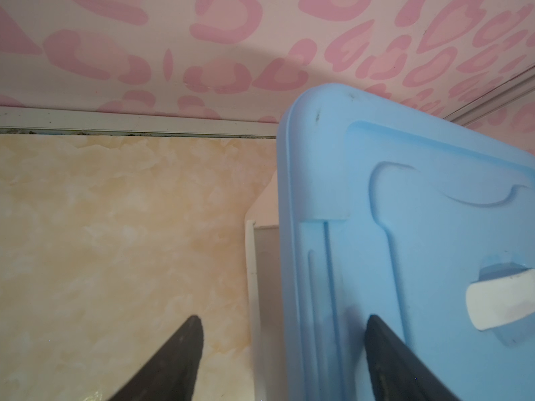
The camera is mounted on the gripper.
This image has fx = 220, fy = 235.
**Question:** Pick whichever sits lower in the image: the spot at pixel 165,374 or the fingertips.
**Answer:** The spot at pixel 165,374.

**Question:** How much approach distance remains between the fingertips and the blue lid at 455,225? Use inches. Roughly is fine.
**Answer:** 3 inches.

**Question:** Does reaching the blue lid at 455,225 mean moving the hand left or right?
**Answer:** Right.

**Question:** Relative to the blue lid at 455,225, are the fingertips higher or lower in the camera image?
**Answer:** Lower.

